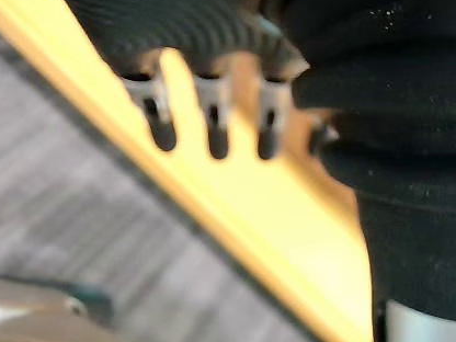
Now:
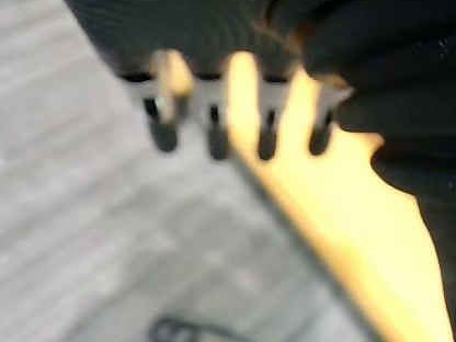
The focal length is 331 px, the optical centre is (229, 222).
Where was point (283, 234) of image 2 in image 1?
[125, 174]
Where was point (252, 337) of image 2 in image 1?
[104, 282]
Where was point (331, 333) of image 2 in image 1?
[188, 264]
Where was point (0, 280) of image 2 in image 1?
out of view
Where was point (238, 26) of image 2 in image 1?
on the gripper
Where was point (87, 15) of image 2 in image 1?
on the gripper
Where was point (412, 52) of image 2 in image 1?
on the gripper
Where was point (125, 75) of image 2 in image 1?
on the gripper
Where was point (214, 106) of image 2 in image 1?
on the gripper
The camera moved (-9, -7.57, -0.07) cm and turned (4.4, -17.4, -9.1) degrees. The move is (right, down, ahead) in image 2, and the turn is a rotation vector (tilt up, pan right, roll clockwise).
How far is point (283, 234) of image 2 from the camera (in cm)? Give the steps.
Match in image 1: (125, 174)
Lens distortion: small
With the camera's turn undone = (125, 174) rotated by (-4.4, 17.4, 9.1) degrees = (235, 194)
Parallax in x = 235 − 283 = -48 px
Pixels from centre = 235 − 229 = 6 px
Depth = (focal length × move right − pixels from centre × move ahead) / parallax = (331 × (-9) − 6 × (-0.07)) / (-48) = (-2979 − (-0.42)) / (-48) = -2978.58 / (-48) = 62.1 cm
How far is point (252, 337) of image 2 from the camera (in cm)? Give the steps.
Match in image 1: (104, 282)
Lens distortion: small
With the camera's turn undone = (104, 282) rotated by (-4.4, 17.4, 9.1) degrees = (199, 292)
Parallax in x = 199 − 252 = -53 px
Pixels from centre = 199 − 229 = -30 px
Depth = (focal length × move right − pixels from centre × move ahead) / parallax = (331 × (-9) − (-30) × (-0.07)) / (-53) = (-2979 − 2.1) / (-53) = -2981.1 / (-53) = 56.2 cm
